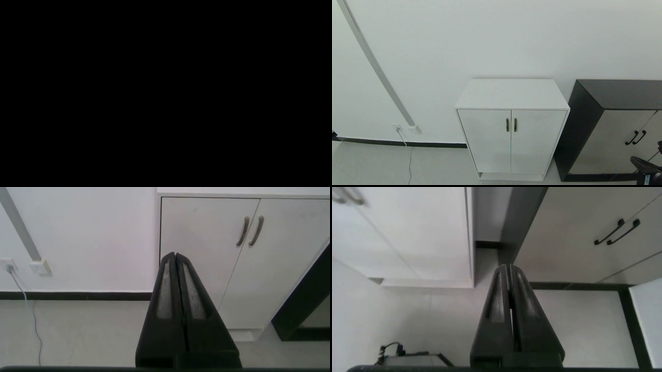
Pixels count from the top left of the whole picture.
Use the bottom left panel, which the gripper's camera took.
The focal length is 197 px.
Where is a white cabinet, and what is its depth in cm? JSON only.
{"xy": [207, 253], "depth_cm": 57.2}
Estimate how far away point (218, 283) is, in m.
0.67
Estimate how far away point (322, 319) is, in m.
0.87
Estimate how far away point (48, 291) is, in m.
1.08
